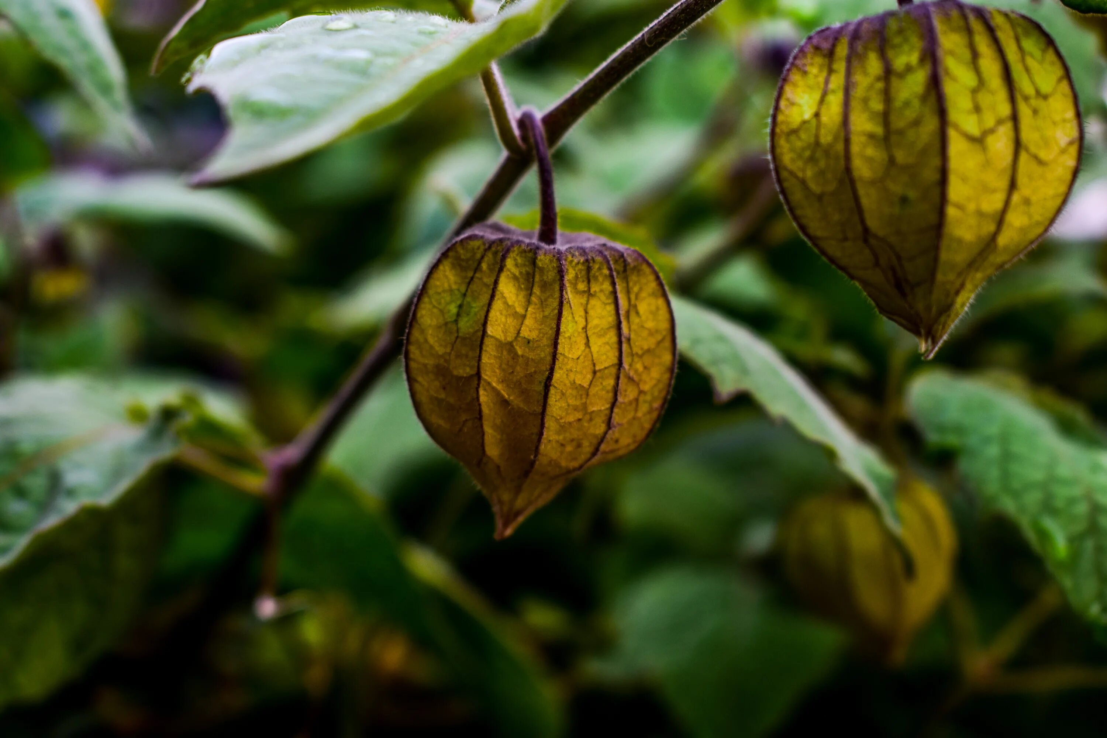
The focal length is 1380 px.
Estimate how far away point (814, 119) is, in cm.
15.5
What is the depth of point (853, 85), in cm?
15.2
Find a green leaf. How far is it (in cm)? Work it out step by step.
Position in the image: (148, 206)
Opposite edges: (18, 190), (290, 235)
Size in the image = √((290 − 18)² + (235 − 190)²) = 276 px
Real size ≈ 5.9 cm
Depth = focal length × real size ÷ size in the image = 1380 × 5.9 ÷ 276 = 29.5 cm
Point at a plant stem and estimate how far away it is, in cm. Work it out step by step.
Position in the image: (542, 175)
Opposite edges: (531, 107), (552, 245)
Size in the image = √((552 − 531)² + (245 − 107)²) = 140 px
Real size ≈ 1.6 cm
Depth = focal length × real size ÷ size in the image = 1380 × 1.6 ÷ 140 = 15.8 cm
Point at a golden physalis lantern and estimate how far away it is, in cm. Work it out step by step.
Position in the image: (537, 357)
Opposite edges: (504, 535), (530, 114)
Size in the image = √((530 − 504)² + (535 − 114)²) = 422 px
Real size ≈ 5.0 cm
Depth = focal length × real size ÷ size in the image = 1380 × 5.0 ÷ 422 = 16.4 cm
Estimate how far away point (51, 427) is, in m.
0.212
